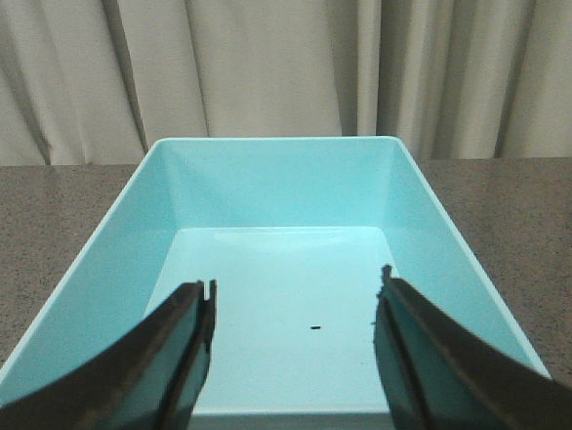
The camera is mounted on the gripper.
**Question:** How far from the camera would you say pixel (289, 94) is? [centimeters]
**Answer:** It's 62.9 centimeters away.

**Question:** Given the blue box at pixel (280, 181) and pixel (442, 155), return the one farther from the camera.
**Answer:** I'd go with pixel (442, 155).

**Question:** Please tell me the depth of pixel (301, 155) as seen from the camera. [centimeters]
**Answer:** Looks like 46.6 centimeters.

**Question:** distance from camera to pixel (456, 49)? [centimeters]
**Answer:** Pixel (456, 49) sits about 64.5 centimeters away.

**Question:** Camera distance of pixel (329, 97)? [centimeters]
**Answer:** It's roughly 63.4 centimeters from the lens.

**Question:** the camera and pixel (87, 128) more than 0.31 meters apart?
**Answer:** yes

